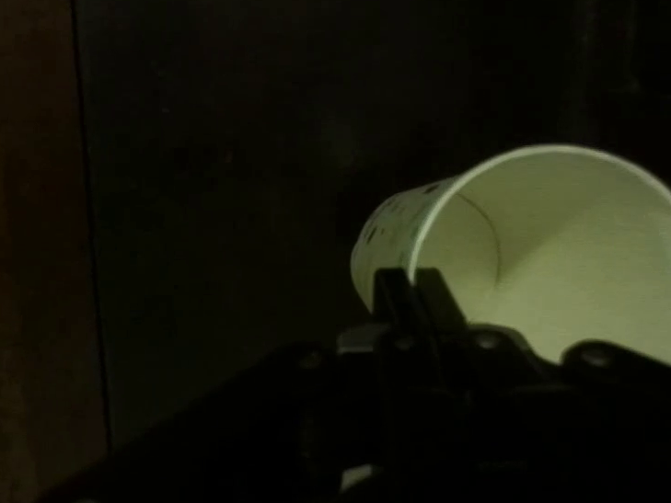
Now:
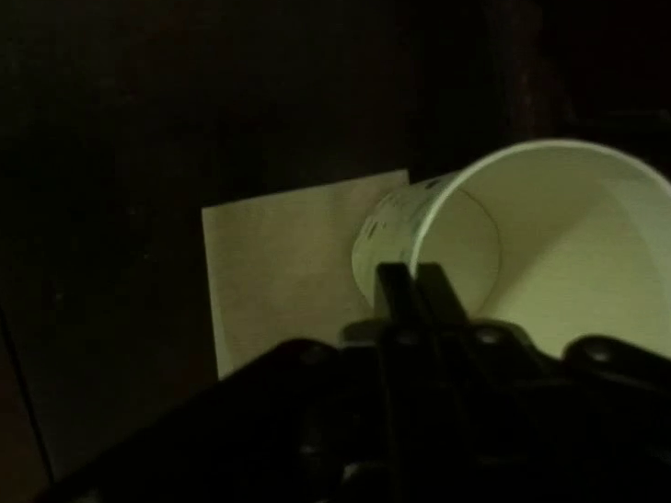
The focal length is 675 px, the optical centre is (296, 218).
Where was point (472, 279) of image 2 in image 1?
hidden
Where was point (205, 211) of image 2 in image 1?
hidden
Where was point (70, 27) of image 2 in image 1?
[211, 246]
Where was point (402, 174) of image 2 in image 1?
hidden
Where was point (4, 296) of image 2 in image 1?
[114, 428]
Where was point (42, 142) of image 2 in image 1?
[170, 325]
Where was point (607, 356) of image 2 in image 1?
on the gripper
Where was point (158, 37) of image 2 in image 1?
[277, 265]
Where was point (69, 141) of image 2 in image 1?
[190, 328]
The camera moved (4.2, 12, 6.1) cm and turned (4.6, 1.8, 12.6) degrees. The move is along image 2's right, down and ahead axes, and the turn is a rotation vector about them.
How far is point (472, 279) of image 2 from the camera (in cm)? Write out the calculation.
Same point in image 1: hidden, so can't triangulate
Depth: about 27.5 cm
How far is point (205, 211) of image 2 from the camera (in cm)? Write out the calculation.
Same point in image 1: hidden, so can't triangulate
Depth: about 27.1 cm
